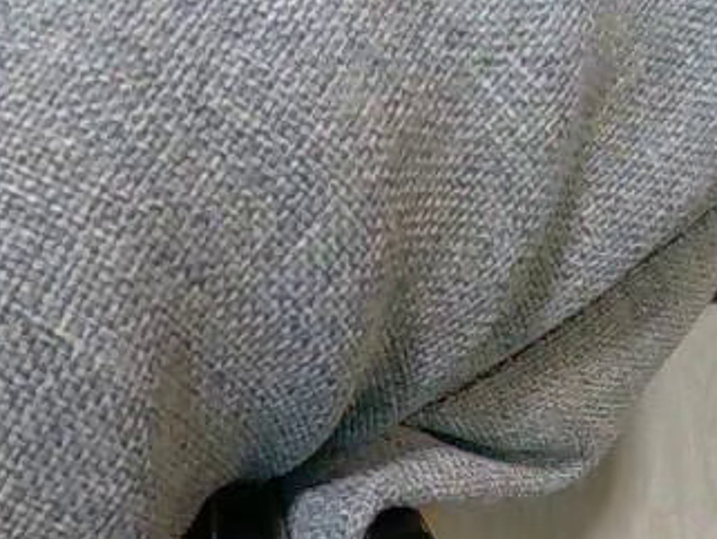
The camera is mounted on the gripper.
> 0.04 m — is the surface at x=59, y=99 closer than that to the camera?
no
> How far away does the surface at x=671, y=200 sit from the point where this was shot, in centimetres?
approximately 9.7 cm
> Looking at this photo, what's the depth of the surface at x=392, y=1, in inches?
approximately 2.8 in
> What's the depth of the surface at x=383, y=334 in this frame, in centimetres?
approximately 7.7 cm
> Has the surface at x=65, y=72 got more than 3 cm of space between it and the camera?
yes
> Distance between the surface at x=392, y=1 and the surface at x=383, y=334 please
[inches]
approximately 1.0 in
